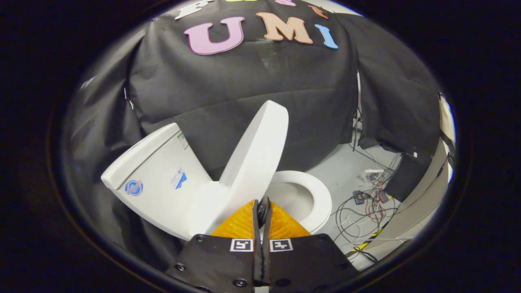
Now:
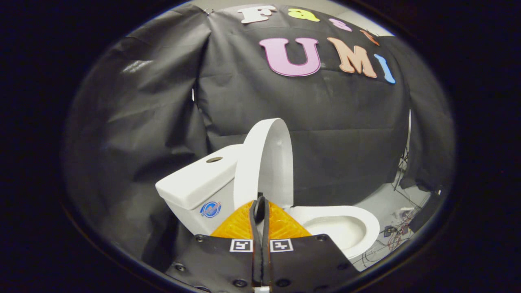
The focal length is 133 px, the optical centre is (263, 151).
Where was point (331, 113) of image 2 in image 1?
[256, 80]
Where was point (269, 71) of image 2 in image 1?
[191, 54]
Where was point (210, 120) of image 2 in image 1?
[141, 112]
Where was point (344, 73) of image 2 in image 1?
[270, 41]
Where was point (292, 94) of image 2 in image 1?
[213, 69]
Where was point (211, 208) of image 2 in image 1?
[134, 186]
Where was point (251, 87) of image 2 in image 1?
[174, 72]
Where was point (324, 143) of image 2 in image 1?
[253, 110]
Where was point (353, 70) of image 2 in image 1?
[281, 37]
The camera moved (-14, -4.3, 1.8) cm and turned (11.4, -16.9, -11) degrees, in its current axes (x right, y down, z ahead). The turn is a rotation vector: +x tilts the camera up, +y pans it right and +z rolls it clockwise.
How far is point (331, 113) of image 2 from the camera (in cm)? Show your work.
In image 1: (256, 80)
Lens distortion: too large to triangulate
Depth ≈ 58.8 cm
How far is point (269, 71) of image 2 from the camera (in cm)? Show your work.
In image 1: (191, 54)
Lens distortion: too large to triangulate
Depth ≈ 55.0 cm
